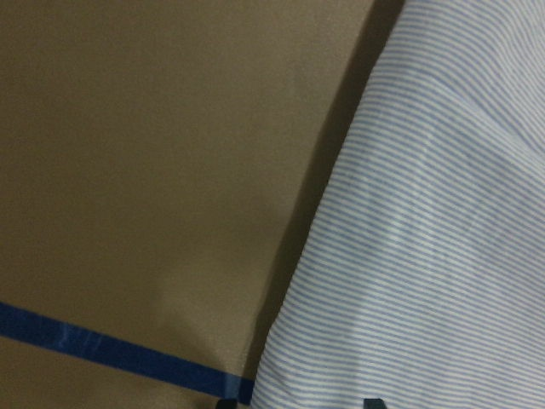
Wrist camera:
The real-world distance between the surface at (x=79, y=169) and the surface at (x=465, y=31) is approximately 15 cm.
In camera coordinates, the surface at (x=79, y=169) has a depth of 12 cm.
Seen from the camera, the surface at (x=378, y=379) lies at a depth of 16 cm.
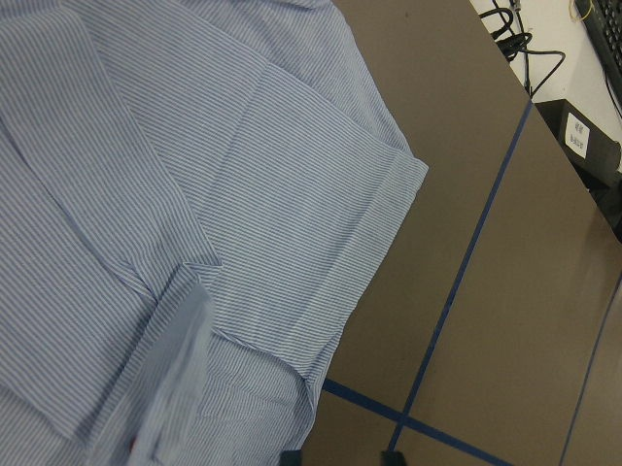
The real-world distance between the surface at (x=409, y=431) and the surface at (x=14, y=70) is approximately 44 cm.
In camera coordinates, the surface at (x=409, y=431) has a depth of 46 cm.
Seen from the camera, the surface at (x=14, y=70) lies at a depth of 23 cm.
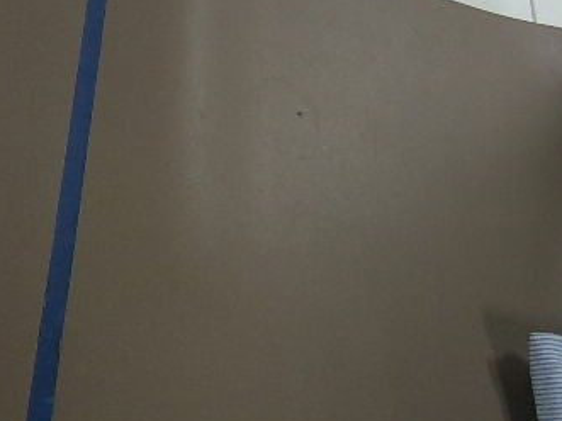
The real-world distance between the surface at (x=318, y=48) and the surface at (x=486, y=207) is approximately 14 cm.
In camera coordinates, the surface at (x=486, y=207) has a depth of 48 cm.
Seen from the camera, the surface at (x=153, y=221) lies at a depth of 39 cm.
